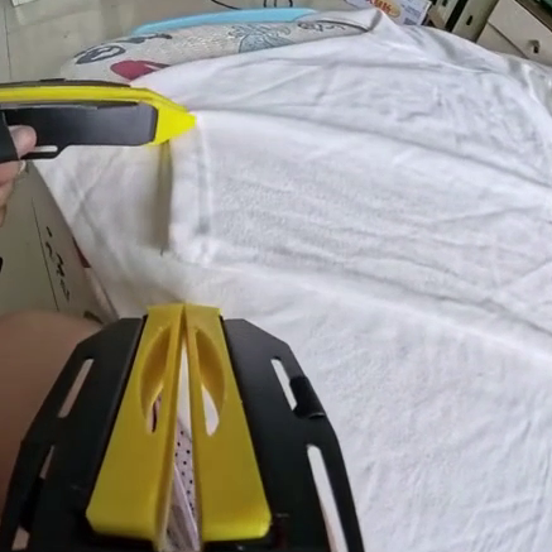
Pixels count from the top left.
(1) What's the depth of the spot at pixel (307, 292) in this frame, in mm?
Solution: about 208 mm
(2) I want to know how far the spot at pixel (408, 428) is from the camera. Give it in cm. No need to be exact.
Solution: about 19 cm
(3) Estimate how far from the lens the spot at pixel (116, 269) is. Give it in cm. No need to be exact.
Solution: about 19 cm
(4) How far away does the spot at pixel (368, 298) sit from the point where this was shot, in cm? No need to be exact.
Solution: about 22 cm
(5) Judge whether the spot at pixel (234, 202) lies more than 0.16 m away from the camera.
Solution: yes
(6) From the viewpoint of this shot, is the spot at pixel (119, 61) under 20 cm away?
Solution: no
